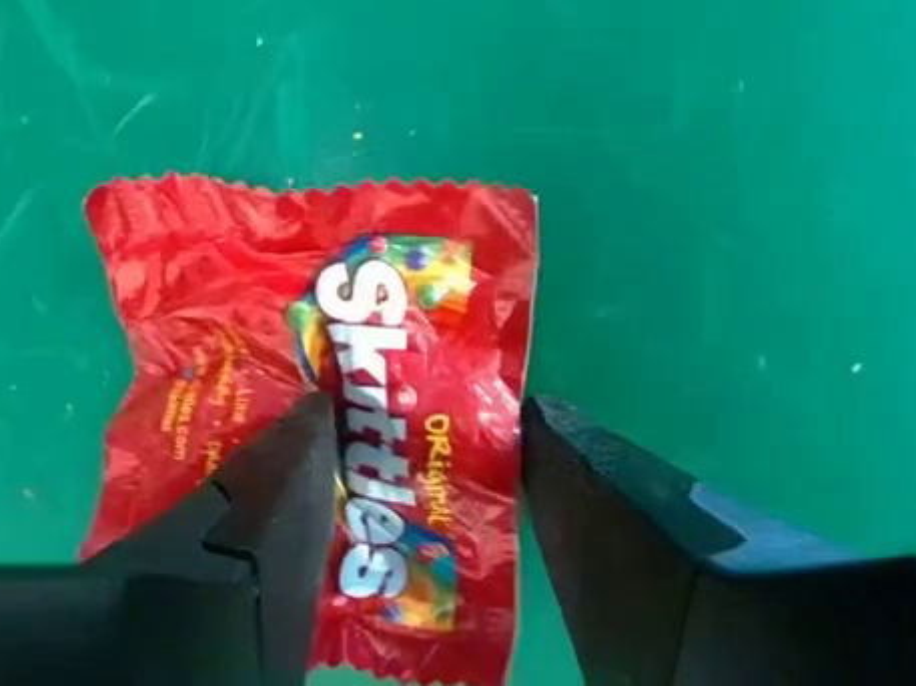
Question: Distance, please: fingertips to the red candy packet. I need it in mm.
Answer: 30

